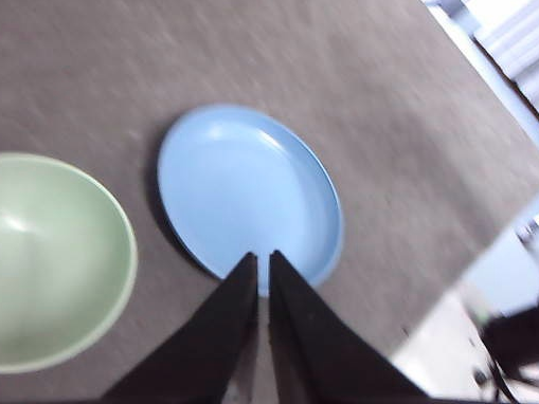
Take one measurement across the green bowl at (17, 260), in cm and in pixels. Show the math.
Actual size ~ 13.7 cm
Opposite edges: (27, 154), (27, 371)
Size in the image = 371 - 154 = 217 px
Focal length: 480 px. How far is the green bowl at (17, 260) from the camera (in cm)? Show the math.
Depth = focal length * actual size / size in the image = 480 * 13.7 / 217 = 30.3 cm
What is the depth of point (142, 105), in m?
0.477
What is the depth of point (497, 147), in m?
0.867
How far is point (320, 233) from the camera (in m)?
0.498
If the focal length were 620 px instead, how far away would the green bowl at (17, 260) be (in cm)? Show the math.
Depth = focal length * actual size / size in the image = 620 * 13.7 / 217 = 39.1 cm
